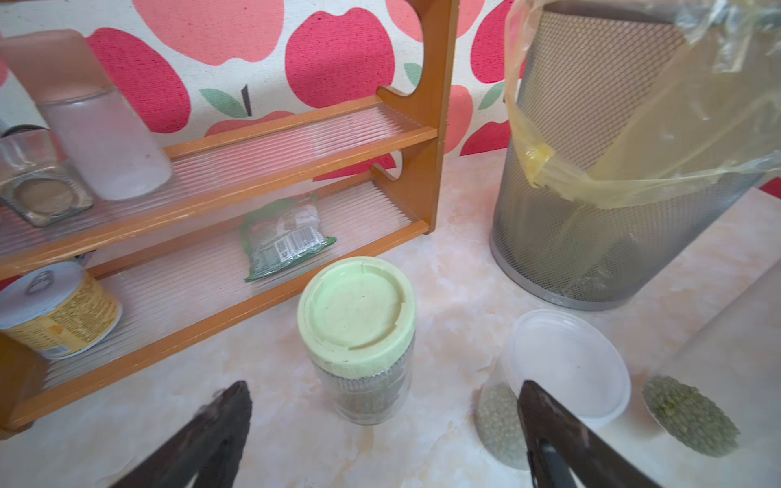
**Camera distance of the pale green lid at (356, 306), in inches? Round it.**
Roughly 7 in.

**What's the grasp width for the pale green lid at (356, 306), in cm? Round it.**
About 7 cm, judging by the image.

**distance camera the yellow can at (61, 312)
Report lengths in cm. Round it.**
Around 27 cm.

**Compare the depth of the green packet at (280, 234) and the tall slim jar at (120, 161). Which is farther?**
I'd go with the green packet.

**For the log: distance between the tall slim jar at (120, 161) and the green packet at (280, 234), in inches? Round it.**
Around 7 in, point to point.

